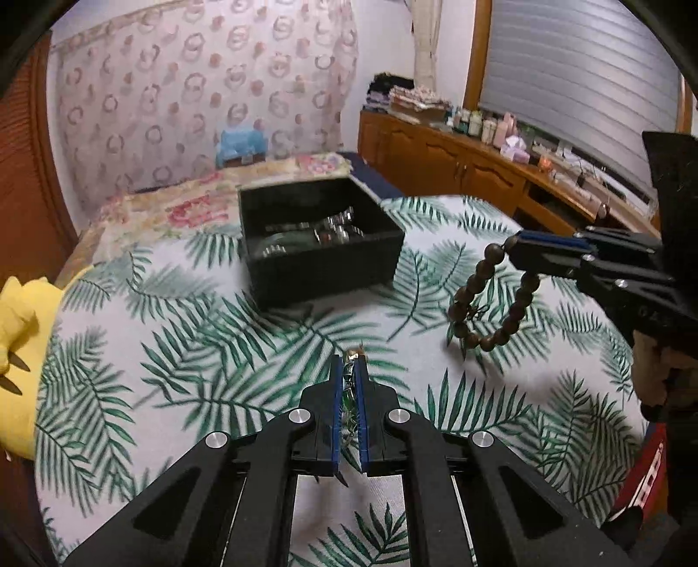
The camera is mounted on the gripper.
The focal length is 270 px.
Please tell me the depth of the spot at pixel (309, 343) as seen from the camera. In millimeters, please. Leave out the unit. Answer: 200
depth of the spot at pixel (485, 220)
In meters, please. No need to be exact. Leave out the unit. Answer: 0.38
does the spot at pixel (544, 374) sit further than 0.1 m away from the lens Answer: yes
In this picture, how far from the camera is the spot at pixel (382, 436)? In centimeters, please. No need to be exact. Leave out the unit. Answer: 7
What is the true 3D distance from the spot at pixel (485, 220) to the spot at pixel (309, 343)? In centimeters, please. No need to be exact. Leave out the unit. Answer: 34
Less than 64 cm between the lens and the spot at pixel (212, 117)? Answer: no
